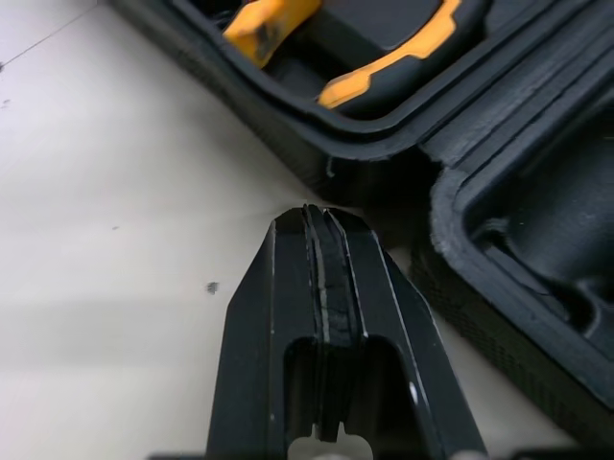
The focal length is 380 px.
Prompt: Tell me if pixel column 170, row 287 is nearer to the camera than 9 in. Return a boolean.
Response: true

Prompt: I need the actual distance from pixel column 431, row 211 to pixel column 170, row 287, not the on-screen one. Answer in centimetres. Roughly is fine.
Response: 7 cm

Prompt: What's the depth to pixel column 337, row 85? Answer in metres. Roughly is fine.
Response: 0.09 m

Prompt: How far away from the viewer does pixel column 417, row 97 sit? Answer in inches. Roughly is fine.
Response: 3 in

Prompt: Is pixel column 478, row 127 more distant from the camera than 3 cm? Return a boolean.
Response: true

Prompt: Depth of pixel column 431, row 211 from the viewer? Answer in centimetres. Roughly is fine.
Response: 7 cm

